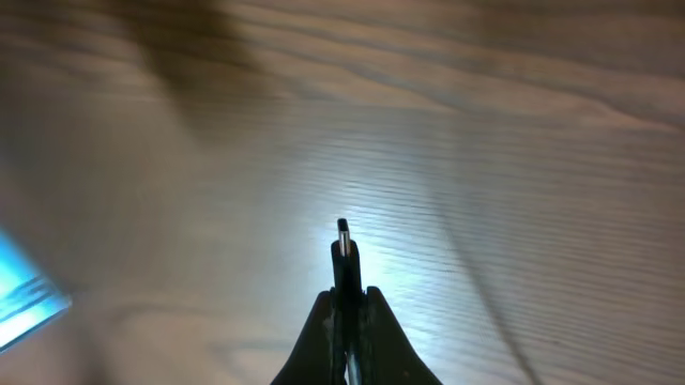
Is the point at (x=149, y=365) set back farther from the camera than the point at (x=546, y=189)? Write 1 for yes and 0 for no.
1
Please estimate how far the point at (x=562, y=52) lies from the point at (x=185, y=222). [centimetres] Round it.
26 centimetres.
What's farther from the viewpoint: the point at (x=485, y=220) or the point at (x=393, y=338)?
The point at (x=485, y=220).
How far away from the viewer does the point at (x=185, y=222) sit, in centimetres? Round it.
26 centimetres.
Which is farther away in this picture, the point at (x=562, y=52) or the point at (x=318, y=212)?
The point at (x=318, y=212).
In the actual world, the point at (x=546, y=189) is how far from the point at (x=393, y=338), in centimetres? Round it.
16 centimetres.
